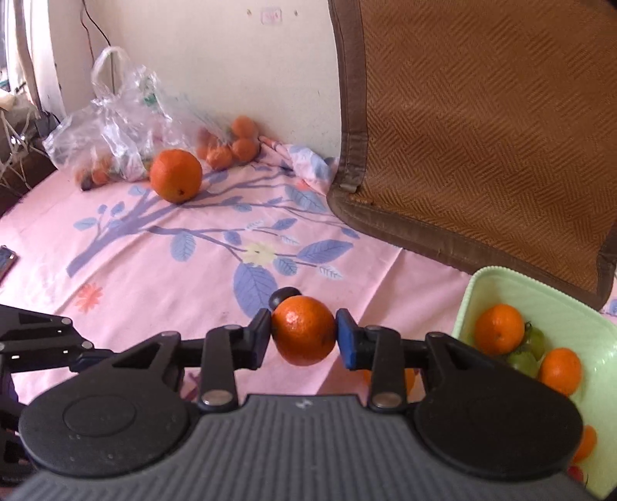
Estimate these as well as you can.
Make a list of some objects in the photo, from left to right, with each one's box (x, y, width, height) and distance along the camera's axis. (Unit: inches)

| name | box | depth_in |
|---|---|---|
| clear plastic bag | [43, 47, 185, 143] | 14.4 |
| dark purple round fruit | [268, 287, 34, 25] | 8.0 |
| green fruit | [507, 351, 32, 27] | 5.4 |
| green fruit | [521, 326, 25, 35] | 5.8 |

